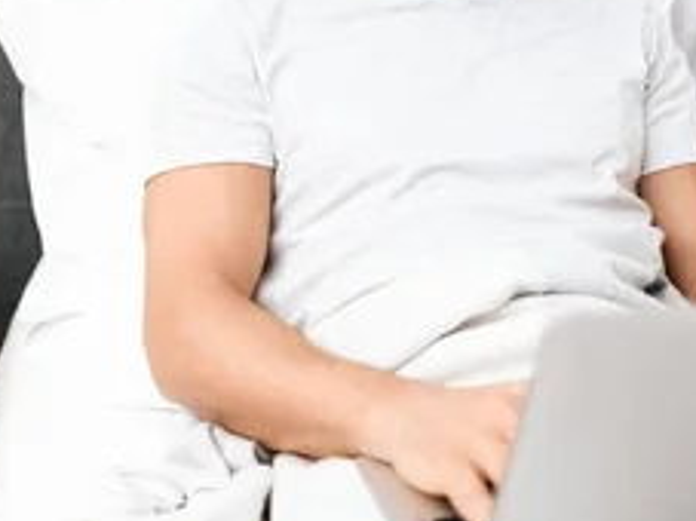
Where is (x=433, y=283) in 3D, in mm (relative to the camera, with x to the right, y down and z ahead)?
(69, 18, 1100)

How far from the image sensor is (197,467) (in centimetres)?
107

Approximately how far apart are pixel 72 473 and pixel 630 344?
1.85 feet

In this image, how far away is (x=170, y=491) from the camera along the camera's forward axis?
3.42 feet

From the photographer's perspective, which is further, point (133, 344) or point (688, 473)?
point (133, 344)

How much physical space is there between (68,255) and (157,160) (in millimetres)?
204

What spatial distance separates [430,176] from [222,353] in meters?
0.26

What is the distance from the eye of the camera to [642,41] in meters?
1.37

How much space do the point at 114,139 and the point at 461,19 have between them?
1.21 feet

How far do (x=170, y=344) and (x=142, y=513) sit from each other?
0.14m

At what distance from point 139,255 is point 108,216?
0.06 metres

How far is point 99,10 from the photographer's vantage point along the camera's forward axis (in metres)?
1.42

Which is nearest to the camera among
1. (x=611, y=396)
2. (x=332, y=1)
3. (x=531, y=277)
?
(x=611, y=396)

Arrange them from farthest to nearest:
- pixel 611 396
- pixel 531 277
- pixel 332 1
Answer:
pixel 332 1, pixel 531 277, pixel 611 396

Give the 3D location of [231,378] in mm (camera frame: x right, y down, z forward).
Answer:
(-89, 89, 1056)

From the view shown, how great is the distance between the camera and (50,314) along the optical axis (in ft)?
4.25

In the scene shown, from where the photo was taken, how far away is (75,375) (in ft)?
3.92

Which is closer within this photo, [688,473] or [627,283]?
[688,473]

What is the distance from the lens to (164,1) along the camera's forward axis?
1.36 meters

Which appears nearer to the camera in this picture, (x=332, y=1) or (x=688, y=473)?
(x=688, y=473)

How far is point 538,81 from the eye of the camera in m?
1.27

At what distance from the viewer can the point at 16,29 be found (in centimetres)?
142

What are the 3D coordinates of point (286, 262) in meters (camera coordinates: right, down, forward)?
(-0.05, 0.00, 1.20)
